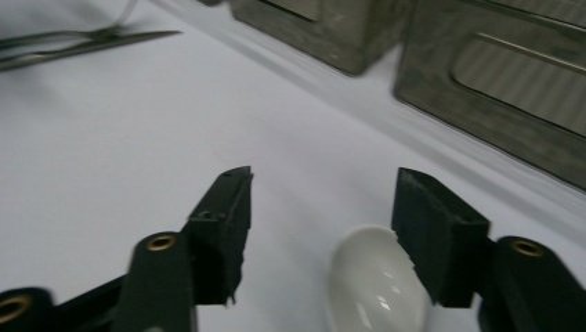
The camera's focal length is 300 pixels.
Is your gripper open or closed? My gripper is open.
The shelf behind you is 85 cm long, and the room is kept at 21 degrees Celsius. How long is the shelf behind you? The shelf behind me is 85 cm long.
Say how far the spot at (376, 284) is from the point at (67, 262). (Unit: cm) 16.5
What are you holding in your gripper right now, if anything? Nothing
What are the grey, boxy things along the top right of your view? Smoky grey containers
